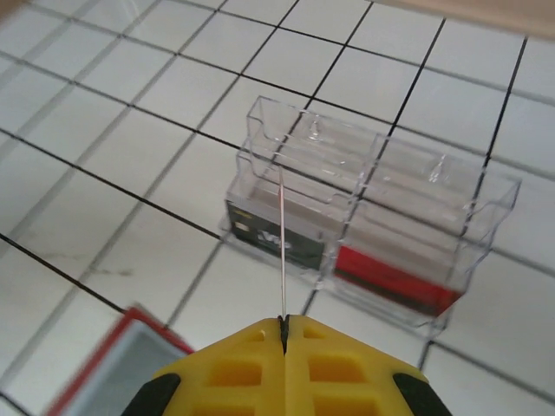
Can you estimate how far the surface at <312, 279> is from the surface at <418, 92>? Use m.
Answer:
0.254 m
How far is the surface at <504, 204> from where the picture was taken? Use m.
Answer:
0.323 m
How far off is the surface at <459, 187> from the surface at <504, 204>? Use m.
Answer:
0.043 m
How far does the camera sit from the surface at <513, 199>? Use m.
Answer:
0.324 m
